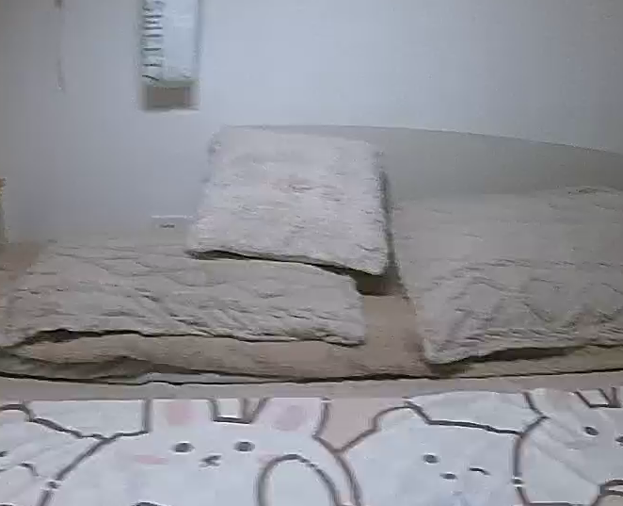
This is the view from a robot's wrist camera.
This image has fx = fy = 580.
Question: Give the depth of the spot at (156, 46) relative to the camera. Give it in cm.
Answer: approx. 117.4 centimeters

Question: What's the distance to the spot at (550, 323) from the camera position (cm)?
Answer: approx. 100.3 centimeters

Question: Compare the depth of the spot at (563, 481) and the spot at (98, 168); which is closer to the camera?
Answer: the spot at (563, 481)

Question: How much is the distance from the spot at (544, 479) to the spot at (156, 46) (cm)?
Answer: approx. 109.9 centimeters

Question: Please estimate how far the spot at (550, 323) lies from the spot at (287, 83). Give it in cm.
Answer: approx. 77.9 centimeters

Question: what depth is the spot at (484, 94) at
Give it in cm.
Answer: approx. 134.2 centimeters

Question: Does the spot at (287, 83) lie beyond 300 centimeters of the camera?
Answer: no

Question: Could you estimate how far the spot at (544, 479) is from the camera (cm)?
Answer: approx. 67.0 centimeters

